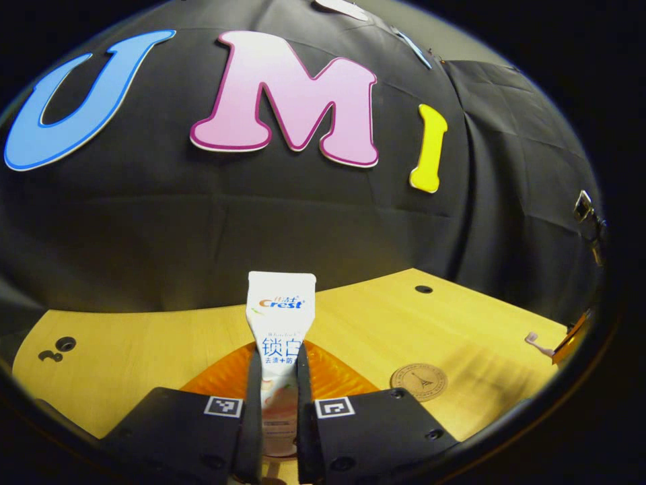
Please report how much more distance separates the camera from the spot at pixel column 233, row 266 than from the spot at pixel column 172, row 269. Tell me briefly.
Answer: Approximately 5.7 cm.
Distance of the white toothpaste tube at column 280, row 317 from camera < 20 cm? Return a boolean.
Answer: True
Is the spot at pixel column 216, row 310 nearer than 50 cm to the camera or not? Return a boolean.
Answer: True
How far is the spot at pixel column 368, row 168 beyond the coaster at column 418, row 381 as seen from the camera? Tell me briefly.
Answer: About 18.2 cm.
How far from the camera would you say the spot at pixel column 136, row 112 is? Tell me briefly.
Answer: Estimated at 14.5 cm.
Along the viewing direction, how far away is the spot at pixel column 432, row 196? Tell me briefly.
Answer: Maybe 57.9 cm.
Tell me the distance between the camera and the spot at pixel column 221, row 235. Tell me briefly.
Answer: Somewhere near 29.2 cm.
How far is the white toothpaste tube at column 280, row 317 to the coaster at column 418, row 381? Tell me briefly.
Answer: approx 25.4 cm
